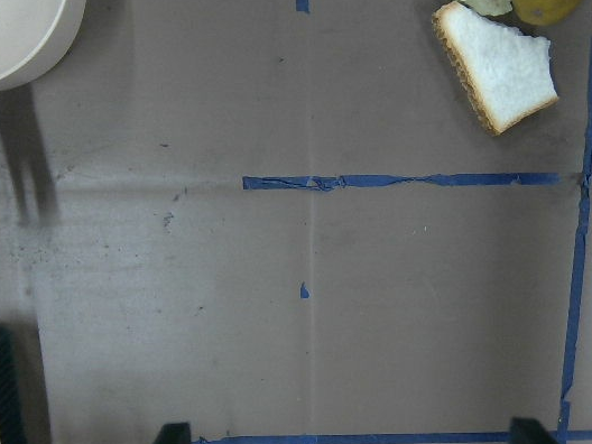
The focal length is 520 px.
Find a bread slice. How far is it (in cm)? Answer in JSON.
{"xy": [501, 64], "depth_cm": 40.9}
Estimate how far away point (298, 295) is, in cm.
46.0
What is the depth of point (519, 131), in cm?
43.5
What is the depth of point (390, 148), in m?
0.436
